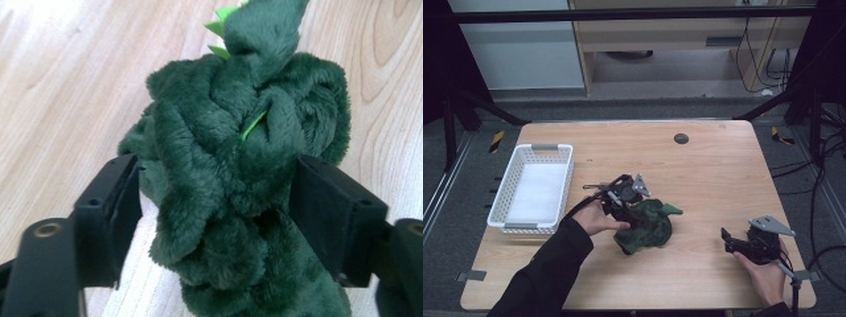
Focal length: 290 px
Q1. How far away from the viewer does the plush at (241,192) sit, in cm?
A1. About 9.9 cm.

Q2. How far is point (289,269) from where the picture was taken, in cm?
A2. About 9.7 cm.

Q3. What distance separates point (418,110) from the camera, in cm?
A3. About 18.9 cm.

